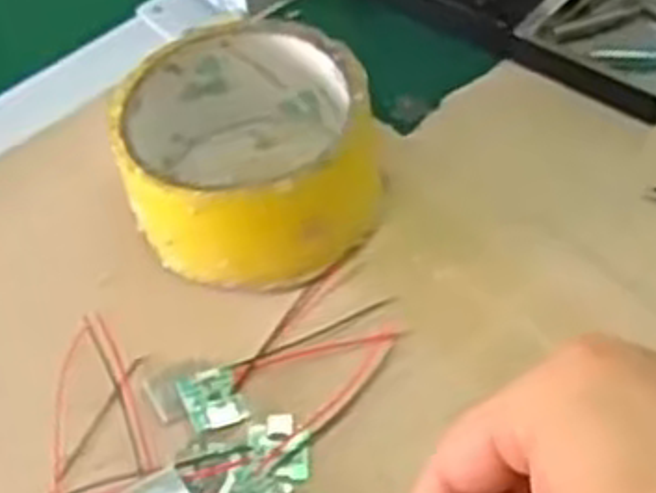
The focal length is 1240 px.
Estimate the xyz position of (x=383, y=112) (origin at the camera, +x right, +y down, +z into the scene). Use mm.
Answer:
(22, -52, 484)

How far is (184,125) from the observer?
1.532ft

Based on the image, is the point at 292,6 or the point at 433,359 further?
the point at 292,6

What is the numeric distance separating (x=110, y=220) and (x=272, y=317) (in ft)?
0.251

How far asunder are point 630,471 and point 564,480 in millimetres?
17

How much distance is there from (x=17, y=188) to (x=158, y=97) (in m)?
0.061

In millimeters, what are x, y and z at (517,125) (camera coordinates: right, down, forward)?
(72, -46, 466)

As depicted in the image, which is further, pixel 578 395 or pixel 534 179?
pixel 534 179

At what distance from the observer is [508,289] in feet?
1.359

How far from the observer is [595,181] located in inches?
17.33

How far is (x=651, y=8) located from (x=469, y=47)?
76mm

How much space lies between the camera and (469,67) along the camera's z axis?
49.5 cm

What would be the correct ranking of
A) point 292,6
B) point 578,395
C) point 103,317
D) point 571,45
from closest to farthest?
point 578,395
point 103,317
point 571,45
point 292,6

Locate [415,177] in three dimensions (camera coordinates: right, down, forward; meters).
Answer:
(0.032, -0.025, 0.455)

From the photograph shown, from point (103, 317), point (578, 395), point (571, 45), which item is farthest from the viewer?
point (571, 45)

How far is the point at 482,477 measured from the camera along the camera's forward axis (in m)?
0.313

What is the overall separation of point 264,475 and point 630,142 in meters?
0.185

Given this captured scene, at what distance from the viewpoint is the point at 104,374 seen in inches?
15.74

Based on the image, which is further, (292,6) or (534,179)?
(292,6)

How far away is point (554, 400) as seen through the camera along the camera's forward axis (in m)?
0.288

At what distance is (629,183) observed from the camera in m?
0.437

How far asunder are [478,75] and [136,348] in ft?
0.574

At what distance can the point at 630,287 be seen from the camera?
1.346 ft
